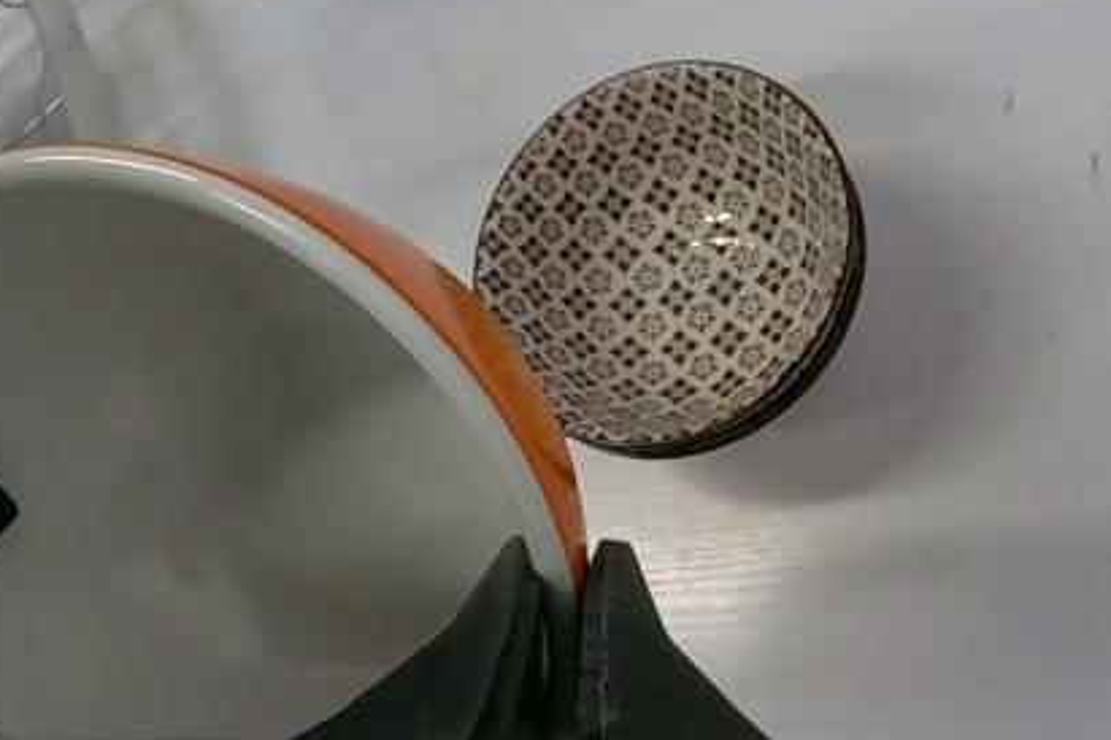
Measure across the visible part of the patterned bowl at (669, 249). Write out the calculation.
Physical size ≈ 11.6 cm
Edge pixels: (578, 95), (779, 411)
Apparent size = sqrt((779 - 578)^2 + (411 - 95)^2) = 375 px
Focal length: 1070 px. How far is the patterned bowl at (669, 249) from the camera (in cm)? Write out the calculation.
Distance from the camera = focal length * physical size / apparent size = 1070 * 11.6 / 375 = 33.1 cm
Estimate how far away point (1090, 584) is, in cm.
31.0
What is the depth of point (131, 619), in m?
0.183
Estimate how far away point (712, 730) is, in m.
0.083
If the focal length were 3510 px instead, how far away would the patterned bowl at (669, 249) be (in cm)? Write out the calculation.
Distance from the camera = focal length * physical size / apparent size = 3510 * 11.6 / 375 = 108.6 cm
